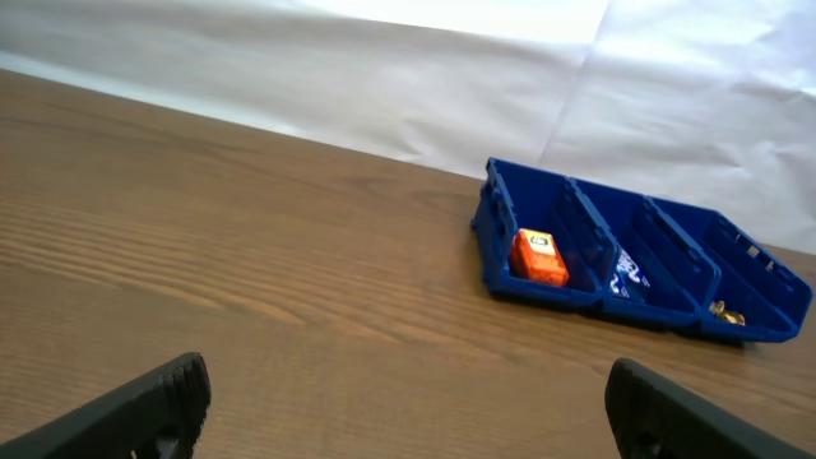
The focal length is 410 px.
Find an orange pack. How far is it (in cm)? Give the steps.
Location: (539, 256)
Opposite edges: (510, 251), (564, 261)
Size in the image = √((564 − 510)² + (261 − 251)²) = 55 px
True size ≈ 5.0 cm
Depth = focal length × true size ÷ size in the image = 410 × 5.0 ÷ 55 = 37.3 cm
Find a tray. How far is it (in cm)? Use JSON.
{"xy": [644, 260], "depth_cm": 46.1}
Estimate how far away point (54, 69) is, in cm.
57.5
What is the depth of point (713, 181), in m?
0.595
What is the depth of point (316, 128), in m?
0.591
